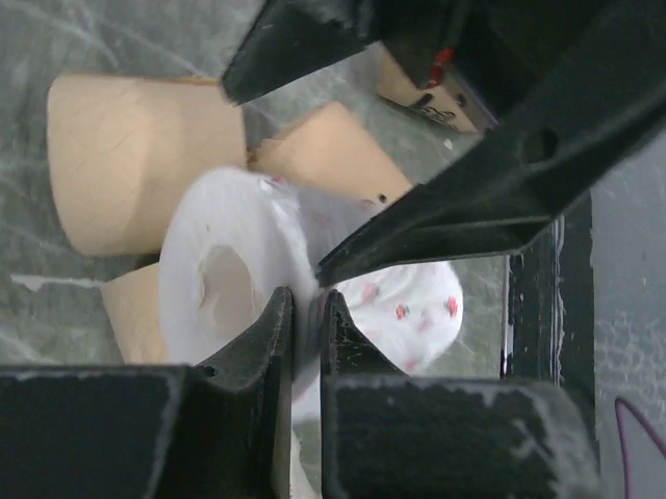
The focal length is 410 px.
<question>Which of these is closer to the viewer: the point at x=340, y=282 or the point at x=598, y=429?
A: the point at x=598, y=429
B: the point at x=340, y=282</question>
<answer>A: the point at x=598, y=429</answer>
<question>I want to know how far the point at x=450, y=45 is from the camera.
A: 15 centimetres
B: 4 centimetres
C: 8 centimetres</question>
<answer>A: 15 centimetres</answer>
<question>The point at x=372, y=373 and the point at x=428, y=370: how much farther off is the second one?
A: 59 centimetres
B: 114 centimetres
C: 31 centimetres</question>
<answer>C: 31 centimetres</answer>
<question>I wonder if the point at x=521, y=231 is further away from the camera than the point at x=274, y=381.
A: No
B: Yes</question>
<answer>B: Yes</answer>
